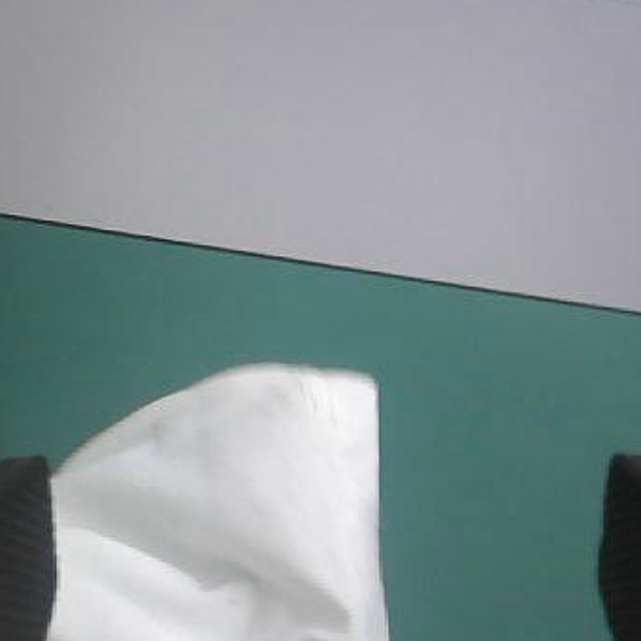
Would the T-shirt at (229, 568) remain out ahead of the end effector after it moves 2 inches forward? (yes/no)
Yes
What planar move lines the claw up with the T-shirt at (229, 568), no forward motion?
1.0 inches to the left; 4.1 inches down
